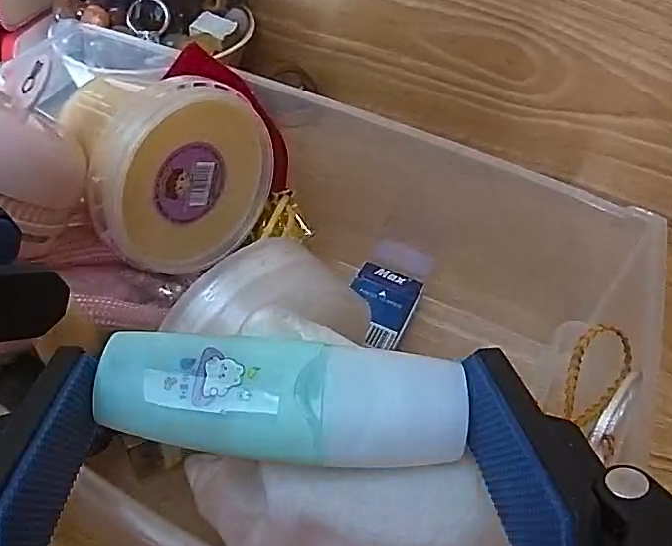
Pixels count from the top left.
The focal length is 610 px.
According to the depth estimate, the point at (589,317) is twenty-three centimetres from the camera.
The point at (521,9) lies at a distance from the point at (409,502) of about twenty-five centimetres.
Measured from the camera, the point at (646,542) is seven centimetres away.
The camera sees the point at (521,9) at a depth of twenty-eight centimetres.
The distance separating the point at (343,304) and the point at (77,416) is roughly nine centimetres.
